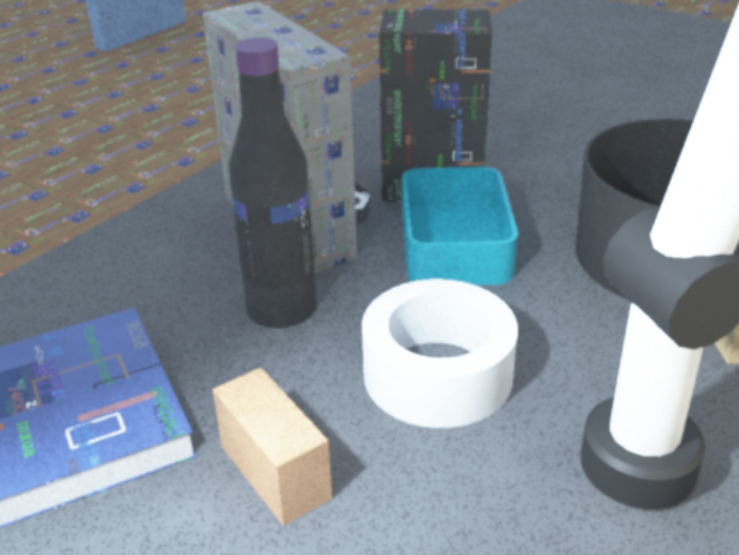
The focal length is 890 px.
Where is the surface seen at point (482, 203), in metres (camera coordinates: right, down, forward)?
(0.112, -0.073, 0.875)

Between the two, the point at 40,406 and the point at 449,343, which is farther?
the point at 449,343

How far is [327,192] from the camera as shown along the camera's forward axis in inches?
29.60

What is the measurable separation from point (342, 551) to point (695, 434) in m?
0.237

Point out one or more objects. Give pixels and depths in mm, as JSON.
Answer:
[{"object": "bottle", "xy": [270, 196], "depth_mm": 656}, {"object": "tray", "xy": [457, 218], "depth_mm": 855}, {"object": "box", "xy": [273, 444], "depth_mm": 548}]

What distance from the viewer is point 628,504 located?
1.865 feet

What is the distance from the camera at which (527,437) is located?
624 millimetres

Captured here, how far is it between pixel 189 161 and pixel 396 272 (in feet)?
5.443

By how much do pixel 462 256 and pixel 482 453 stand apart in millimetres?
197

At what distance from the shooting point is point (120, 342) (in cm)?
67.9

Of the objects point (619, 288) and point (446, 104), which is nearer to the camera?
point (619, 288)

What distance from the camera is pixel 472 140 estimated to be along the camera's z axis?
842mm

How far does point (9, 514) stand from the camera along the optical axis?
1.866 ft

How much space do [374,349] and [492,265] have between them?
0.175 metres

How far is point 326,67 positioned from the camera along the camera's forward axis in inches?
27.15

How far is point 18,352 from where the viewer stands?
2.205 ft

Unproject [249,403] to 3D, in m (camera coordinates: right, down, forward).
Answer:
(-0.078, 0.082, 0.577)
